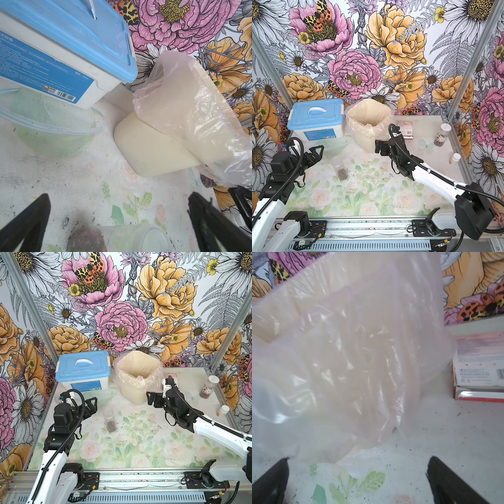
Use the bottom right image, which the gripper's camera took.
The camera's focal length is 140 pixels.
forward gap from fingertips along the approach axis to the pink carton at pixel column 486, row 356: 0.202 m
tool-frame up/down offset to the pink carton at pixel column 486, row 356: 0.010 m up
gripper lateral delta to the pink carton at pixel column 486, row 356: 0.246 m right
